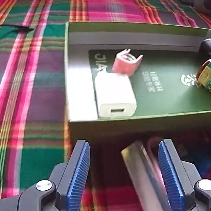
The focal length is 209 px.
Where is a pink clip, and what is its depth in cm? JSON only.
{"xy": [126, 61], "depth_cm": 21.0}
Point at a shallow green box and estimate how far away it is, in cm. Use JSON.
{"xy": [156, 120], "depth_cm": 16.0}
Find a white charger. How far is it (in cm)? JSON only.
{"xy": [114, 96], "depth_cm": 18.4}
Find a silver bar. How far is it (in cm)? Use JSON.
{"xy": [147, 186], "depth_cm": 13.8}
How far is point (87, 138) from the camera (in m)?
0.162
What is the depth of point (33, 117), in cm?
18.0
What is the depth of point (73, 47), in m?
0.256
